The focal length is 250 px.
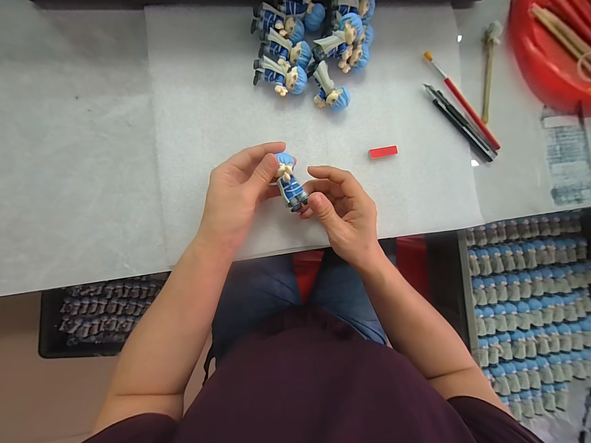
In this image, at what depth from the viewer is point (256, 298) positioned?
0.475m

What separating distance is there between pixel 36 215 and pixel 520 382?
3.005 feet

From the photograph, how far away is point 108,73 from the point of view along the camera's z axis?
0.966ft

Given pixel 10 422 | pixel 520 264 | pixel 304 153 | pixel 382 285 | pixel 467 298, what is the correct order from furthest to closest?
pixel 10 422 > pixel 520 264 > pixel 467 298 > pixel 304 153 > pixel 382 285

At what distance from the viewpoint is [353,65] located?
31.2 cm

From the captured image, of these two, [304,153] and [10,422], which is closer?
[304,153]

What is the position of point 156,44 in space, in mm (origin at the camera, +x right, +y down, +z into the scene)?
(-166, -211, 296)

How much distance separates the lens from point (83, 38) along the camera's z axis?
0.962 feet

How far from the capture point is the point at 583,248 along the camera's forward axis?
603 mm

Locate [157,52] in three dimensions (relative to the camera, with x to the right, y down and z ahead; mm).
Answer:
(-165, -201, 296)

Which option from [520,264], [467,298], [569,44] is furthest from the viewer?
[520,264]

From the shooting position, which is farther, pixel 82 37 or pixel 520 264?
pixel 520 264

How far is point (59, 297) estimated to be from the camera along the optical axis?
0.884m

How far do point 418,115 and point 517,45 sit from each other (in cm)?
19.4

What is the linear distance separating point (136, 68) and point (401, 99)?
333 millimetres

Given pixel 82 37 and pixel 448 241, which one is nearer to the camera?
pixel 82 37

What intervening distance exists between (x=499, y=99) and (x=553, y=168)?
13.0cm

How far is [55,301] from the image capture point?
87.7 cm

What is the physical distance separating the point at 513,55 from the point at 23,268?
68.3cm

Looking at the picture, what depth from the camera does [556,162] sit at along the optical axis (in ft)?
1.194

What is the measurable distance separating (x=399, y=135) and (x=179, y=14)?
313mm

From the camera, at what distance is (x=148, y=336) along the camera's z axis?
252mm

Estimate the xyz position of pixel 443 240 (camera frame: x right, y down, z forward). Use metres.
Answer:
(0.320, 0.041, 0.539)
